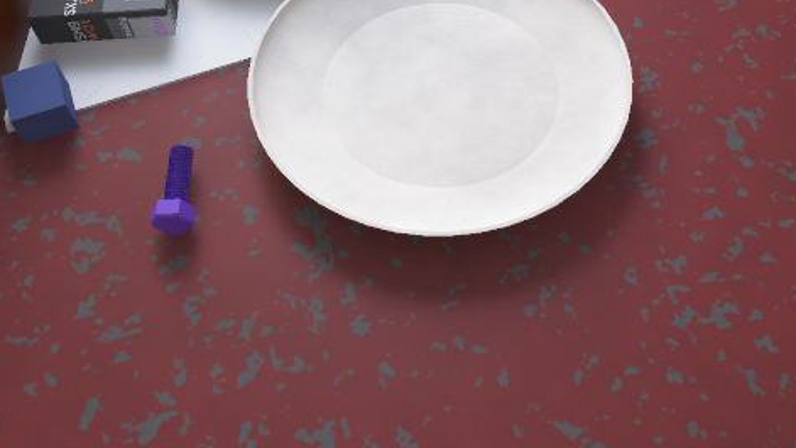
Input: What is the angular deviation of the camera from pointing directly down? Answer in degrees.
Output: 31
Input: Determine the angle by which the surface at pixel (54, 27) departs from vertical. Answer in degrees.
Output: 0
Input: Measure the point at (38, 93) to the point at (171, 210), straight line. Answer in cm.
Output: 10.6
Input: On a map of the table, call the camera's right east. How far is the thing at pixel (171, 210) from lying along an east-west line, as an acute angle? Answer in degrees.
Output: 89
